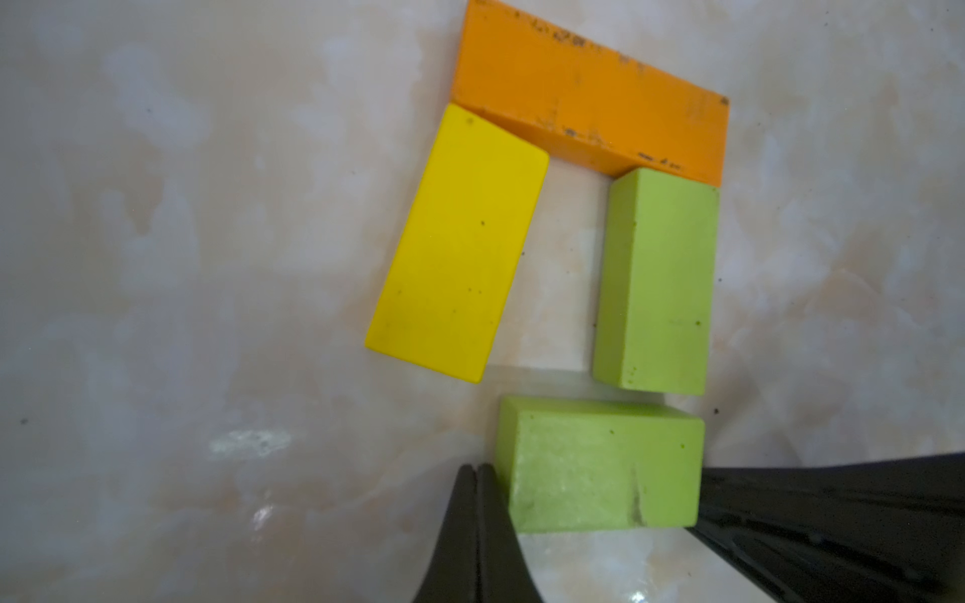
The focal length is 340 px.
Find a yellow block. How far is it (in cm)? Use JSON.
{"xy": [460, 245], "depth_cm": 8.4}
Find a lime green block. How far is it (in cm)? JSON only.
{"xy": [651, 346], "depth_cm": 9.6}
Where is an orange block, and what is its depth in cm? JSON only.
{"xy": [611, 114], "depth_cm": 9.5}
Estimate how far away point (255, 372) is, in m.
0.085
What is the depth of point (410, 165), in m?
0.096
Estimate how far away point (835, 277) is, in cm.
13.5
